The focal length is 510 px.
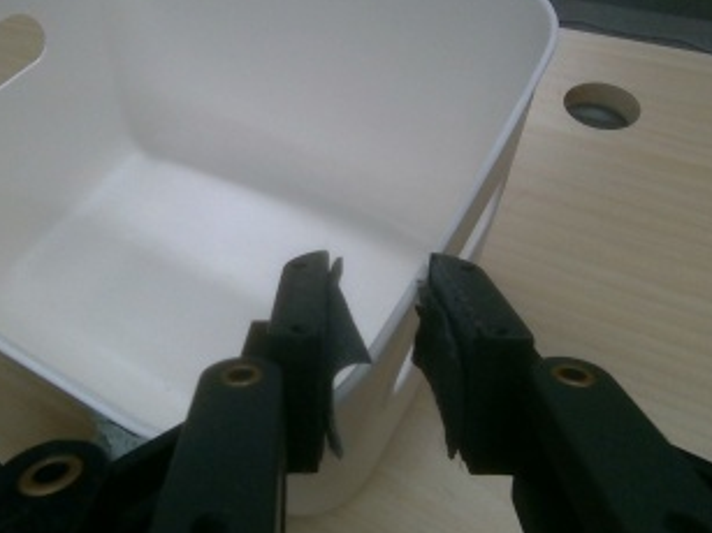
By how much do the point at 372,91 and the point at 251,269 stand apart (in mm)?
115

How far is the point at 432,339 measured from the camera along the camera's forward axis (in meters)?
0.09

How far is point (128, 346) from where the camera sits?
25.8 cm

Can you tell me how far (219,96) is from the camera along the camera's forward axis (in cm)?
29.0

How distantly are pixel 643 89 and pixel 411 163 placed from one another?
0.21 metres

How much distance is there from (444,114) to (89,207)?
221mm

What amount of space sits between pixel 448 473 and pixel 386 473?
2.8 centimetres

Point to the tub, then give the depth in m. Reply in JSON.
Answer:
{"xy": [249, 79], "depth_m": 0.274}

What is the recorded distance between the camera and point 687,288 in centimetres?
27.3

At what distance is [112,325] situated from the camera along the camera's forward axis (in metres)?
0.27

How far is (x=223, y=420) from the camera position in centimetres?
6.0

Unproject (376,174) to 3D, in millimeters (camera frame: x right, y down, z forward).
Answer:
(11, -49, 272)

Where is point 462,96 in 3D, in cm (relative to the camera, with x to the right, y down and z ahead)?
(4.6, -7.5, 22.2)

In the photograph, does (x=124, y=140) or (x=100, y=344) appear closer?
(x=100, y=344)

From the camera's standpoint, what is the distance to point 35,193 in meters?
0.29

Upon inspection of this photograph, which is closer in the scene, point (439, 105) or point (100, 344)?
point (439, 105)

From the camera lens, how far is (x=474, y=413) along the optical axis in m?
0.08

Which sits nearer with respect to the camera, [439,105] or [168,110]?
[439,105]
